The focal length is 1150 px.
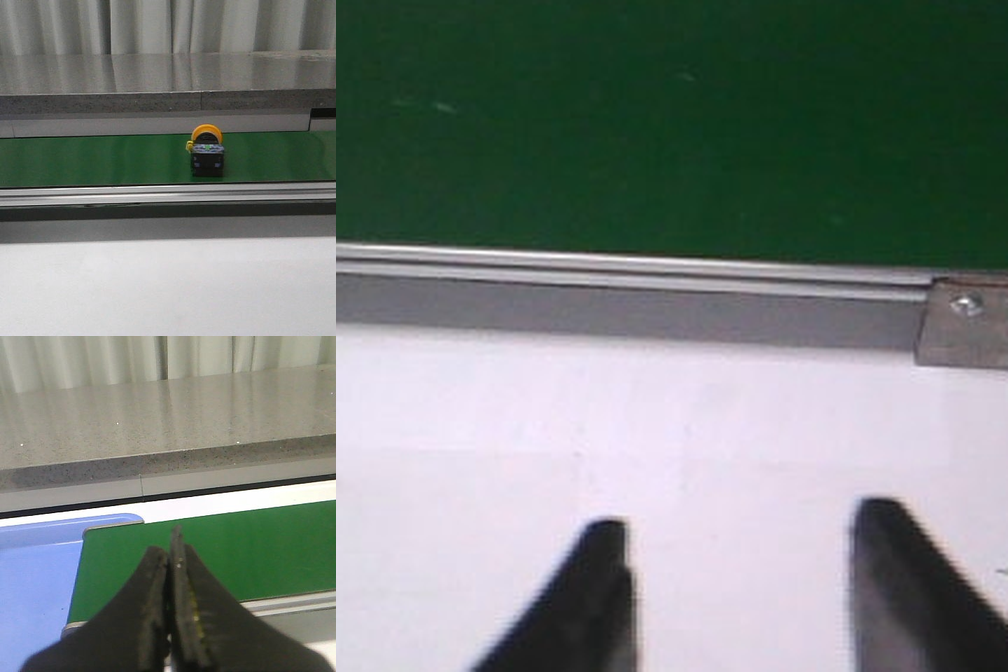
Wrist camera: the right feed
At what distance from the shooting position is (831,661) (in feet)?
1.02

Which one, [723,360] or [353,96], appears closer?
[353,96]

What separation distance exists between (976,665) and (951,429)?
0.25 m

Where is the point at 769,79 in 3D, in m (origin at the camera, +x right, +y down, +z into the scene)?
(0.025, -0.064, 0.286)

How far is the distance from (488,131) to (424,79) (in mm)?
23

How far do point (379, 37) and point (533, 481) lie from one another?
128 mm

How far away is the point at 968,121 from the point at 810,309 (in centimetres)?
7.4

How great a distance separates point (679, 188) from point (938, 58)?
0.07 m

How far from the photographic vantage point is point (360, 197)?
0.29 meters

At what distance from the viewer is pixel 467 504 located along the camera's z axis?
0.34m

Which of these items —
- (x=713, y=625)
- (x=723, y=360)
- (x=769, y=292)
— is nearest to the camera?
(x=769, y=292)

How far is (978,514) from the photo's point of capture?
0.32m

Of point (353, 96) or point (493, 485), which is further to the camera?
point (493, 485)

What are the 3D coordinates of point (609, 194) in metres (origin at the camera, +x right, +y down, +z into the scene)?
(-0.015, -0.034, 0.283)

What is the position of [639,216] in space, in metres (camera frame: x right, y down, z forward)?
(-0.008, -0.029, 0.281)

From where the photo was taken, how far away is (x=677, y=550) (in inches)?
12.77

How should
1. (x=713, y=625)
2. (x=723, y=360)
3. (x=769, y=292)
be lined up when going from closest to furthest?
1. (x=769, y=292)
2. (x=713, y=625)
3. (x=723, y=360)

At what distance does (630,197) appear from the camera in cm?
28.2

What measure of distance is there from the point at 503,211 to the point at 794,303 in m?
0.09

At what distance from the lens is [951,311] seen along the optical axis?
279 millimetres

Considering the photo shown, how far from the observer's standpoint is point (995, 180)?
0.27 metres

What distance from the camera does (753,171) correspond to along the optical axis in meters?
0.28
